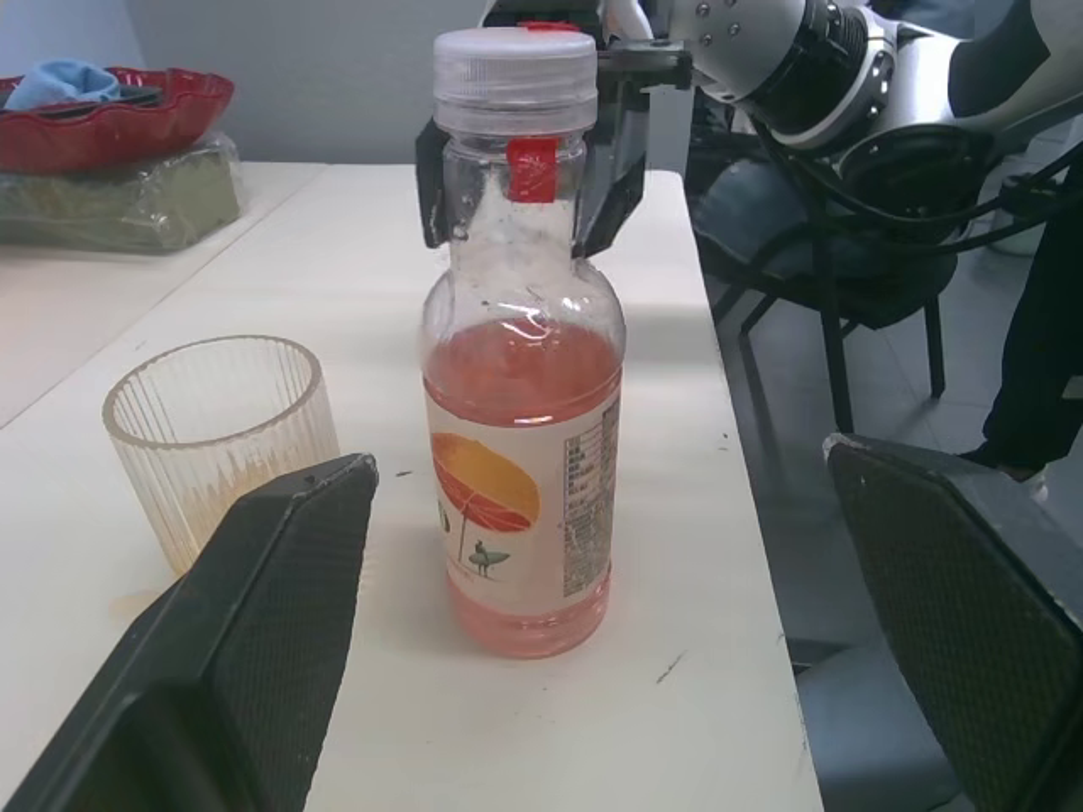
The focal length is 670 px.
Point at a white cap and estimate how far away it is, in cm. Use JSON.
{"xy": [510, 83], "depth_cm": 14.0}
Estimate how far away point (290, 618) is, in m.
0.069
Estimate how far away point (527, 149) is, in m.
0.150
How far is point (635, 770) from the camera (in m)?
0.203
